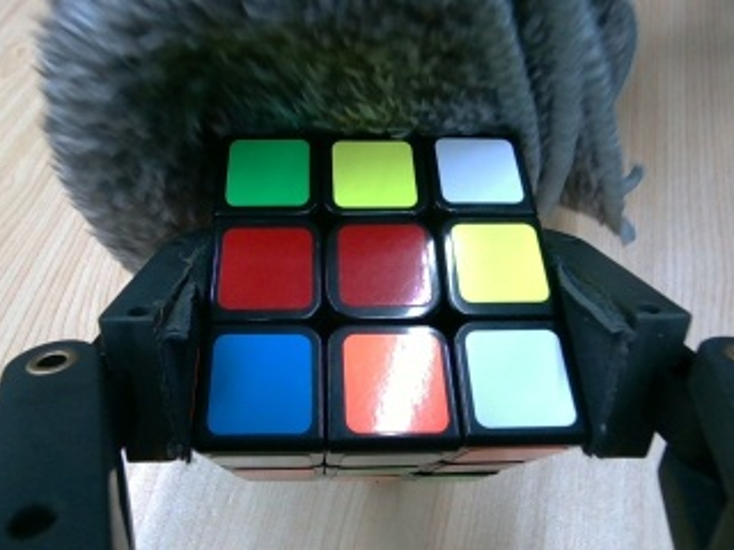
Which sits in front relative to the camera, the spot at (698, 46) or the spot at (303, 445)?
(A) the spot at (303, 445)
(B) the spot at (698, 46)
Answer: A
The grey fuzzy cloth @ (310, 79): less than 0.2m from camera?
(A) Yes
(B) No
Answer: A
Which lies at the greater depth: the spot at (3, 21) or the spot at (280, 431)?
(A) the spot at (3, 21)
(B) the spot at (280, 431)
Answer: A
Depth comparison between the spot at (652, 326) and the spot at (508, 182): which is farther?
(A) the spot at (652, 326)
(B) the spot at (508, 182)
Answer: B
